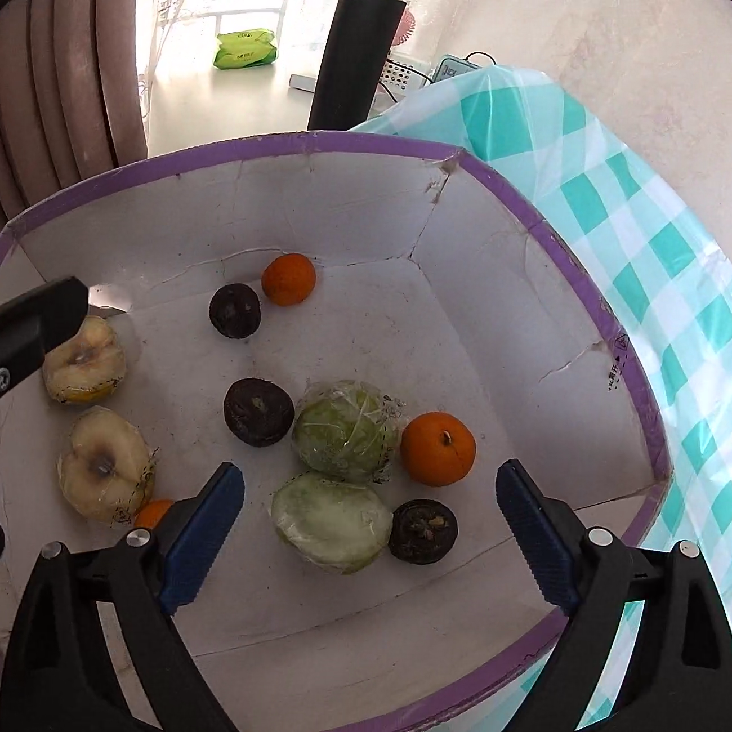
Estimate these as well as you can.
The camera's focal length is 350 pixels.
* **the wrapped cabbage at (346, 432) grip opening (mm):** 57
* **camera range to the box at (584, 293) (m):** 0.17
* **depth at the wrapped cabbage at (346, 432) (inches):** 7
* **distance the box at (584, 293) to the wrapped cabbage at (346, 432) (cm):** 16
